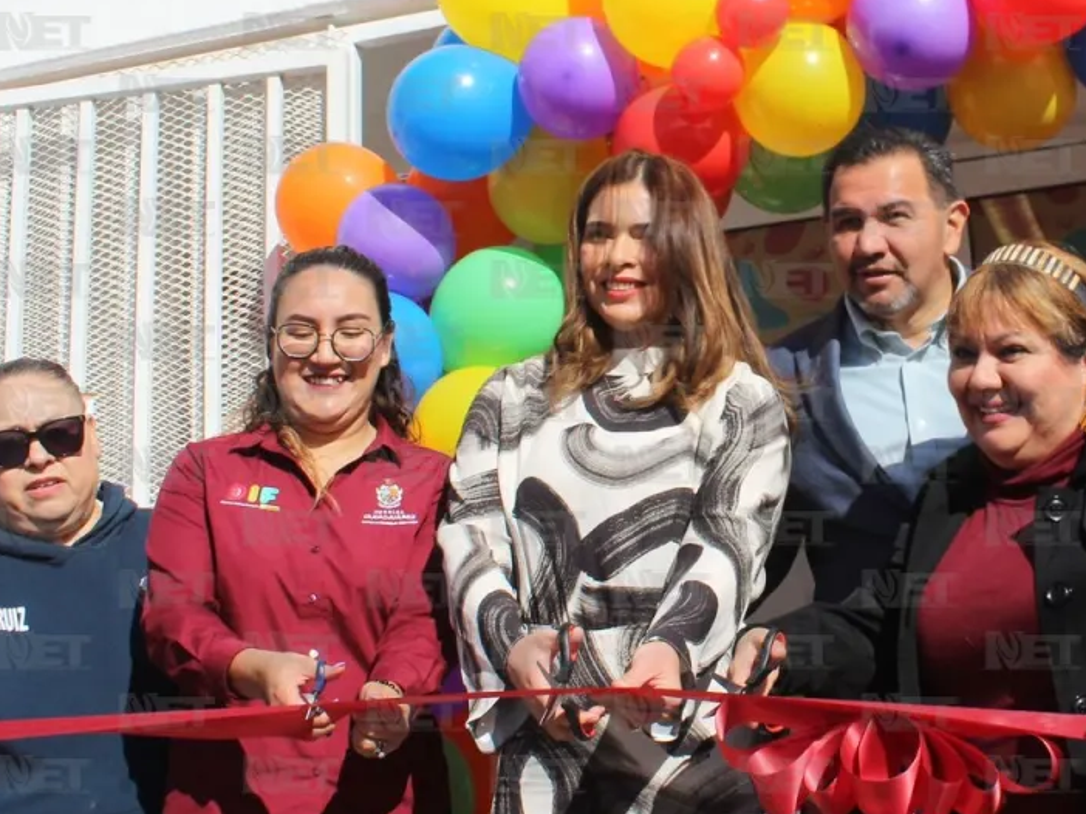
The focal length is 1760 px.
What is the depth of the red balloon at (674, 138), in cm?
357.4
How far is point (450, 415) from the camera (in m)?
3.445
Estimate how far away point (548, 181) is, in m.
3.791
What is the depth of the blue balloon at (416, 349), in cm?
365.4
